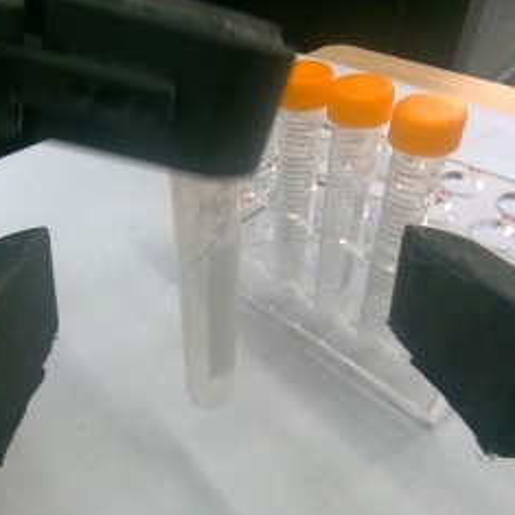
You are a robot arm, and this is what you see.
Width of the orange cap seen at x=430, y=115 please. (Unit: millimeters) A rough figure will do. -> around 20 millimetres
What's the depth of the orange cap seen at x=430, y=115 in this frame in millimeters? A rough figure will do. -> around 140 millimetres
